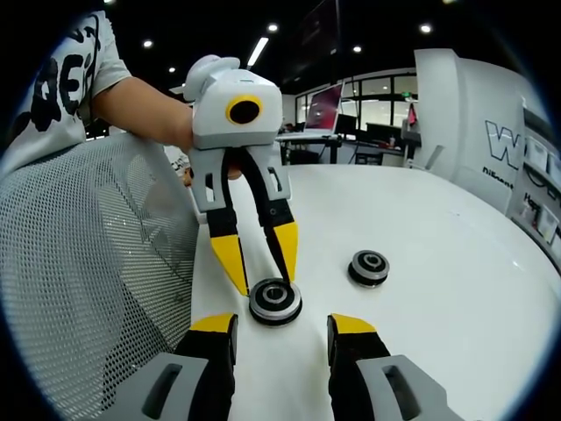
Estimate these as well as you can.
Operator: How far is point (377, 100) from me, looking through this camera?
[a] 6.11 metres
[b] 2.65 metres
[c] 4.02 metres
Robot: b
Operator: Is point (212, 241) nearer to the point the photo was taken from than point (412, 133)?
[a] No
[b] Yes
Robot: b
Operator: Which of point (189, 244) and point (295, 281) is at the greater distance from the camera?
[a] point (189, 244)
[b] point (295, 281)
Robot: a
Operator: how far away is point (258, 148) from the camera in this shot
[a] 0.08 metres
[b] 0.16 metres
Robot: b
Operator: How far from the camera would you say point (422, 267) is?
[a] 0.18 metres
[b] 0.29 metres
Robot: a
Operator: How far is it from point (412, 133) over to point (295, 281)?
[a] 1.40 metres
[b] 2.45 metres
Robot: b
